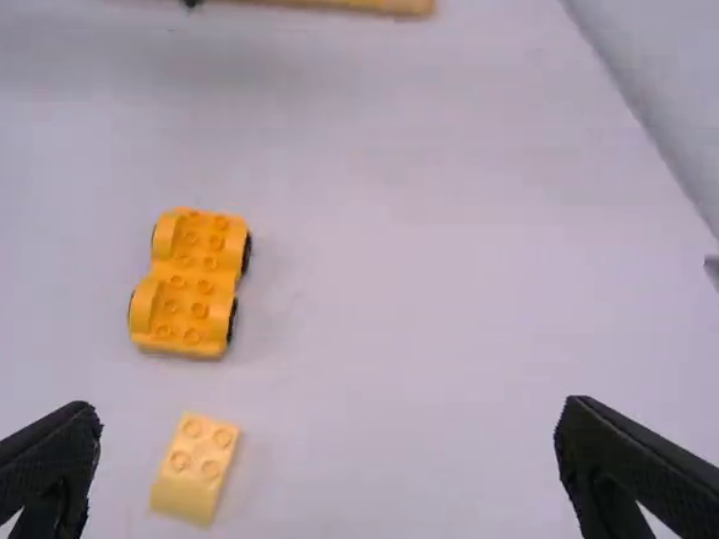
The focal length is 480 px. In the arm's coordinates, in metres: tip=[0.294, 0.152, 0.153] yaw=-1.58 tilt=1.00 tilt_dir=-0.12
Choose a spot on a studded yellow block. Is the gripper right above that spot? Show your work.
Studded yellow block: pixel (186, 489)
Spot straight below the gripper: (275, 496)
Gap right in the picture ≈ -0.045 m
Gap up in the picture ≈ 0.002 m
Picture right, in the arm's axes = (cos(yaw), sin(yaw)) = (cos(-1.58), sin(-1.58)) = (-0.009, -1.000)
Picture up, in the arm's axes = (-sin(yaw), cos(yaw)) = (1.000, -0.009)
Move = gap right × picture right + gap up × picture up = -0.045 × (-0.009, -1.000) + 0.002 × (1.000, -0.009) = (0.002, 0.045) m
Target = tip + move = (0.294, 0.152) + (0.002, 0.045) = (0.296, 0.197) m
Length of the move = √(0.002² + 0.045²) = 0.045 m
Lined up (within 0.02 m)? 0.045 ≥ 0.02, so no
